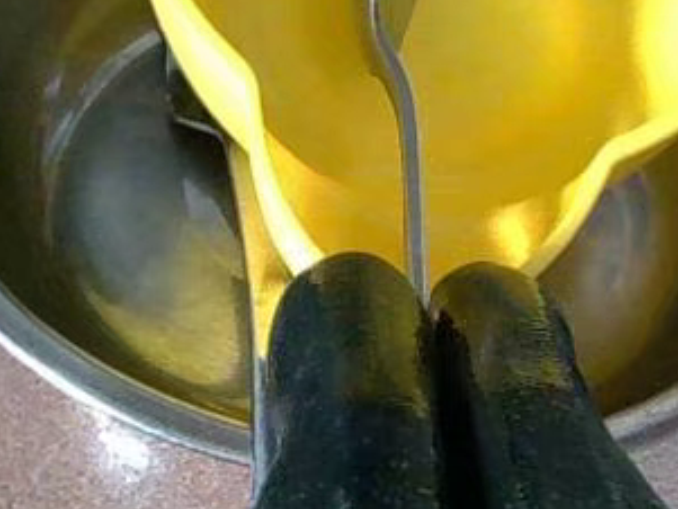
<question>Work out which of the spot at pixel (620, 460) and the spot at pixel (73, 255) is closer to the camera.</question>
<answer>The spot at pixel (620, 460)</answer>
<question>Now find how far the spot at pixel (25, 302) is from the spot at pixel (86, 440). Give it in m.</question>
<answer>About 0.027 m</answer>
<question>I'd like the distance from the camera to the spot at pixel (86, 440). Give it in m.</question>
<answer>About 0.154 m</answer>
<question>From where this photo was taken, how far away is the spot at pixel (611, 230)? Give it in m.</question>
<answer>About 0.184 m</answer>
<question>How far is the spot at pixel (25, 302) from me, looking through this camera? Give it in m.</question>
<answer>About 0.144 m</answer>
<question>how far away is the spot at pixel (179, 269) from the camera in this shot
Give it in m.</question>
<answer>About 0.175 m</answer>
